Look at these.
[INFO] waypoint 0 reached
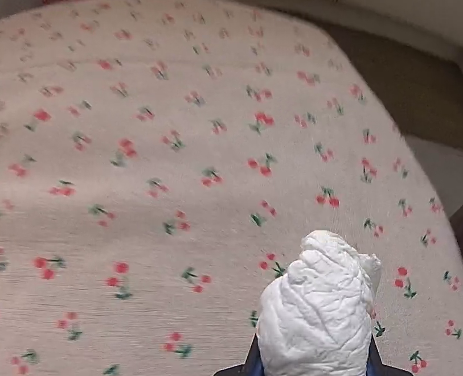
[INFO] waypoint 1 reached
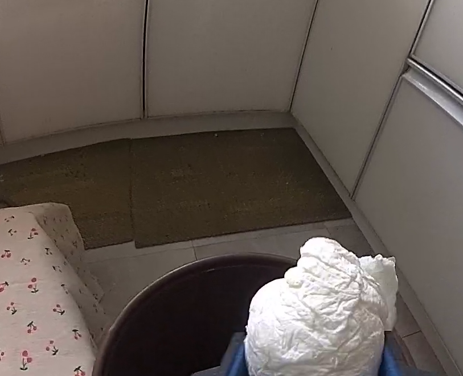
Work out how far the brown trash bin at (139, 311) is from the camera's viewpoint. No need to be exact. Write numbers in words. Ten inches
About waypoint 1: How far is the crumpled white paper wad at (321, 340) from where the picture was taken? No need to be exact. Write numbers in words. Four inches
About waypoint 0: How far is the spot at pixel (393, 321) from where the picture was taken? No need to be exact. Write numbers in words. Six inches
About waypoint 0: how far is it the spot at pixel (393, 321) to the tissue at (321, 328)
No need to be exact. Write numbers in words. Four inches
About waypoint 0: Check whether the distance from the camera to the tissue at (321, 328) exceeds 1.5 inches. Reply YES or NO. YES
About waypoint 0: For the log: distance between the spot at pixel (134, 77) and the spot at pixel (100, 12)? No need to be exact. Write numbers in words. Five inches
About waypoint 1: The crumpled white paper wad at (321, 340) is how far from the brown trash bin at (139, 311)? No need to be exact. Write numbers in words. Eight inches
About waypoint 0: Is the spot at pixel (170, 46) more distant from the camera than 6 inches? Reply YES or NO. YES
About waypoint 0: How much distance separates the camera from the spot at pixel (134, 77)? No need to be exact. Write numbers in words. Nine inches
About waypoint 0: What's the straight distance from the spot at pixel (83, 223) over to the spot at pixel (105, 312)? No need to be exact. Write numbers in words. Two inches
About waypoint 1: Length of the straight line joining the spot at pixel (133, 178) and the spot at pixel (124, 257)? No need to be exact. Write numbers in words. Nine inches
